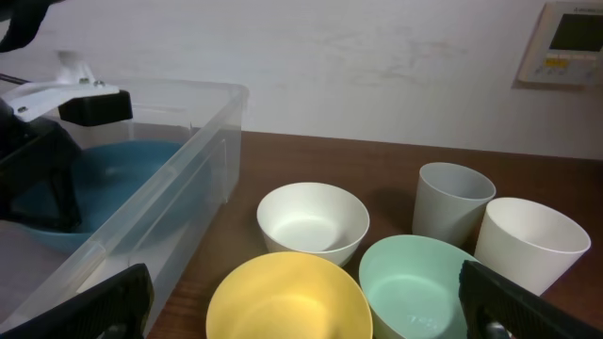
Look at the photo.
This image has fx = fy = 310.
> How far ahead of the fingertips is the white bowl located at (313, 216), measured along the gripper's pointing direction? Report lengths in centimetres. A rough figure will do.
25
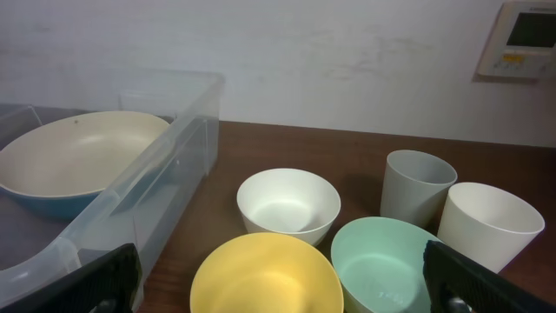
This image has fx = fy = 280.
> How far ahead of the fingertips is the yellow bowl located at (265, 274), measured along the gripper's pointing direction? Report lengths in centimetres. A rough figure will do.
13
